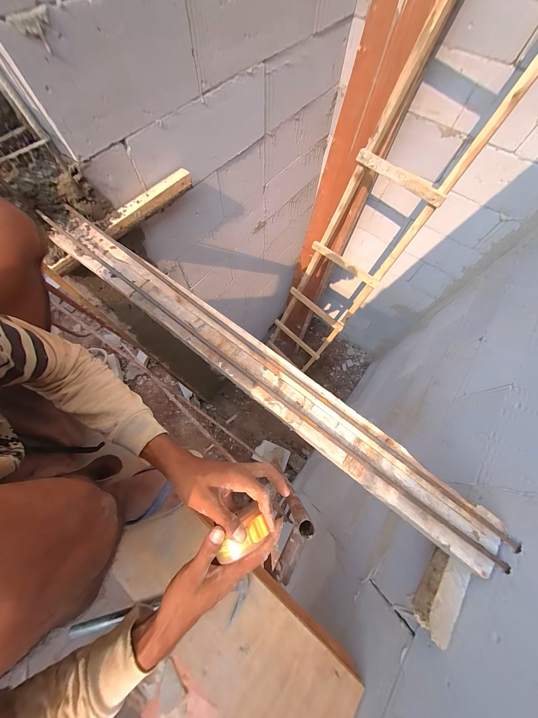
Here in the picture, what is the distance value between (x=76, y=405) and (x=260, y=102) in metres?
1.187

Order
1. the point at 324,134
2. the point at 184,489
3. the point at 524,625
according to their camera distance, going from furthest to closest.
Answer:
1. the point at 324,134
2. the point at 524,625
3. the point at 184,489

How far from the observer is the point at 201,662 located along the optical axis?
17.27 inches

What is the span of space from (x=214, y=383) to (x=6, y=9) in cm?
229.3

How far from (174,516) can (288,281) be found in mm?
1851

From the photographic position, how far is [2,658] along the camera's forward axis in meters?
0.119

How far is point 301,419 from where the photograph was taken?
432 millimetres

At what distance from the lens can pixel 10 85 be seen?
462mm

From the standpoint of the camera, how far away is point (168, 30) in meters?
0.574

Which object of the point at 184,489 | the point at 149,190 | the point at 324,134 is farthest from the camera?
the point at 324,134

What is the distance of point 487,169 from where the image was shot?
1015mm

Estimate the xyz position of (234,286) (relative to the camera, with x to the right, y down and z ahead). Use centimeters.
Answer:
(-21.8, -45.9, 147.4)

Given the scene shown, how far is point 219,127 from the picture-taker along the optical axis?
797 millimetres

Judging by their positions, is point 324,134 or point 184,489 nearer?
point 184,489

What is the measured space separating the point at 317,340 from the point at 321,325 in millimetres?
214

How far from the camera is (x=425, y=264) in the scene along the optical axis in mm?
1490

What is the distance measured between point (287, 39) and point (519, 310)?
122.7 cm

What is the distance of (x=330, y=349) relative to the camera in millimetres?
2627

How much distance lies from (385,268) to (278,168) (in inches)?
29.15

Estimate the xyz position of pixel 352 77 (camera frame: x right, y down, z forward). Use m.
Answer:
(0.387, -1.309, 1.086)

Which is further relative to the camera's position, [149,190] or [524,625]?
[149,190]

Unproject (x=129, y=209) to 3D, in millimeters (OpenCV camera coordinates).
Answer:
(-420, -448, 701)

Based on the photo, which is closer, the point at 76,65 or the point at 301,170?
the point at 76,65
